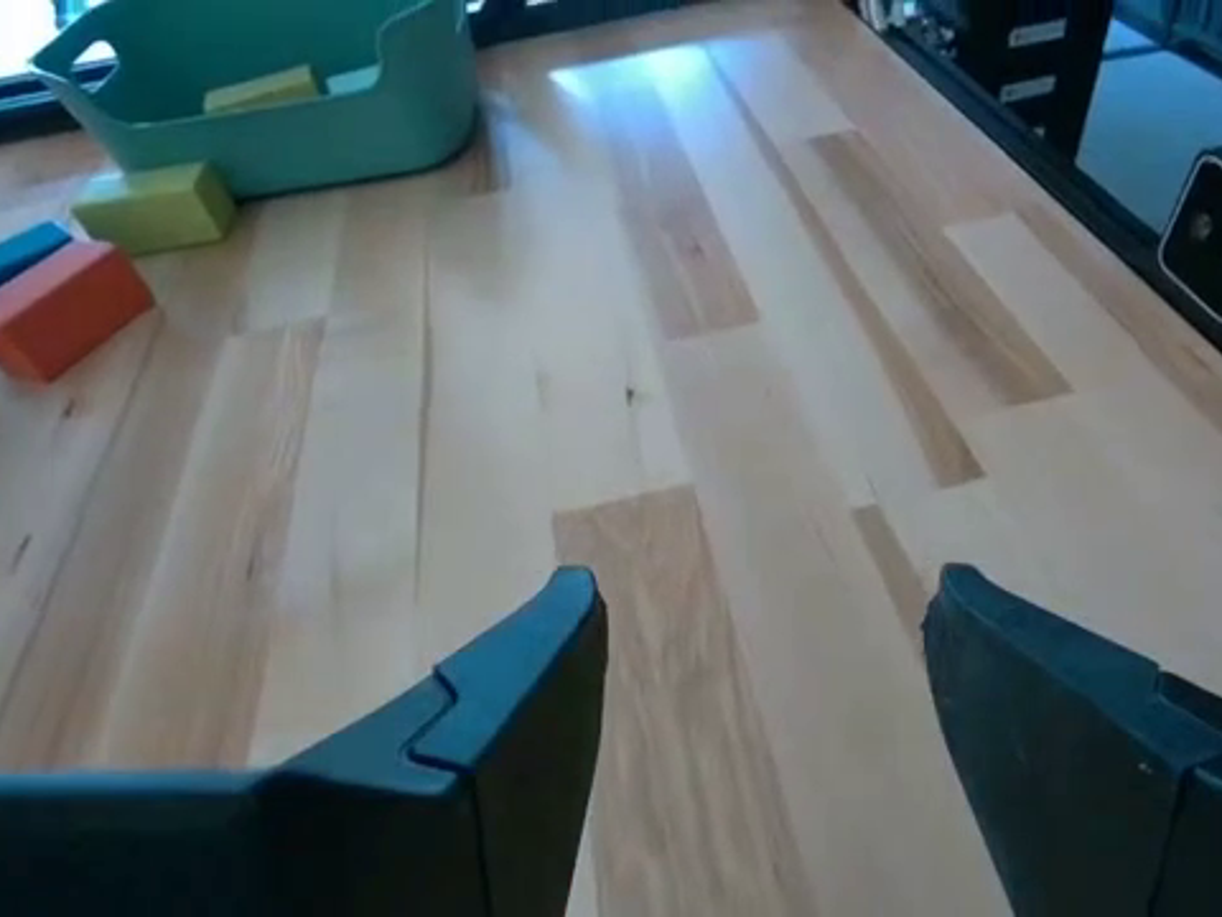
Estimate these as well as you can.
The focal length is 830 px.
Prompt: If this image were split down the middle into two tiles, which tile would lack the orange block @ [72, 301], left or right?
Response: Right.

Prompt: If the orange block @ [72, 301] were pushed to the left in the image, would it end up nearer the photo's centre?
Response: No.

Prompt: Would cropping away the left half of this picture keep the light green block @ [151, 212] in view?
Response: No.

